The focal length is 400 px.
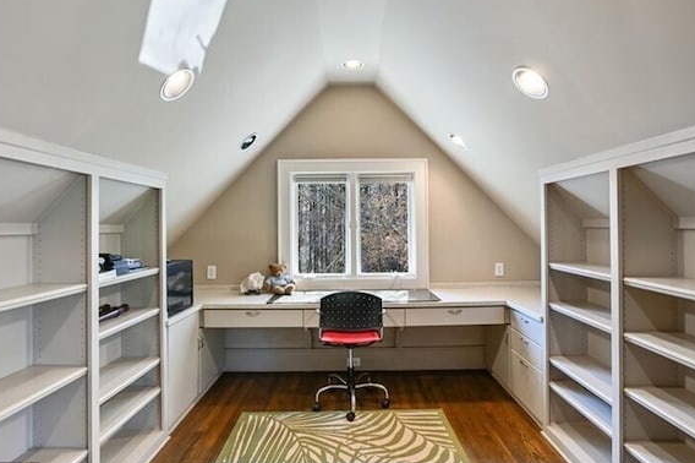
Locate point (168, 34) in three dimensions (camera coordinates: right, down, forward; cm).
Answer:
(-73, -80, 163)

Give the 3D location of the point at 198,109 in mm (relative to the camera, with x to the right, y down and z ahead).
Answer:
(-852, -700, 2291)

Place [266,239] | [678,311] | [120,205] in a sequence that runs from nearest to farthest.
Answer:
1. [678,311]
2. [120,205]
3. [266,239]

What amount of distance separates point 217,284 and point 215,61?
2.37 meters

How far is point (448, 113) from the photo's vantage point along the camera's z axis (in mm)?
2951

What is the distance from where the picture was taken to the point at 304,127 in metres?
3.83

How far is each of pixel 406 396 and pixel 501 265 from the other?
155cm

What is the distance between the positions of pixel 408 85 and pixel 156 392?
110 inches

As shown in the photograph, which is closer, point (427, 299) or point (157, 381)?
point (157, 381)

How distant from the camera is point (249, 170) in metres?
3.86

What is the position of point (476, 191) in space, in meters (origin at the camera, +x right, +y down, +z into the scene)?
(1.26, -0.39, 3.84)

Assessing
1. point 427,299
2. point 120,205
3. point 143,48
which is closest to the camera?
point 143,48

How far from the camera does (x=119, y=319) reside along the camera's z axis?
2.33 meters

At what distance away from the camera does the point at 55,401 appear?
1.91m

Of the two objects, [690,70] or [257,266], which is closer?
[690,70]

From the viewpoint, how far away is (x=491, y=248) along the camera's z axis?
3.85 m

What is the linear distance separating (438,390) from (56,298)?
2.79 meters

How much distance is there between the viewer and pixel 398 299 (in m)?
3.31

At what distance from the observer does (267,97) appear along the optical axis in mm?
2831

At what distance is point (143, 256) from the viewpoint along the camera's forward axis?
264 centimetres

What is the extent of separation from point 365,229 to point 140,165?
217 cm

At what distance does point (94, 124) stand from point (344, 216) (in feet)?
8.10

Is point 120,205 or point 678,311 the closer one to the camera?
point 678,311
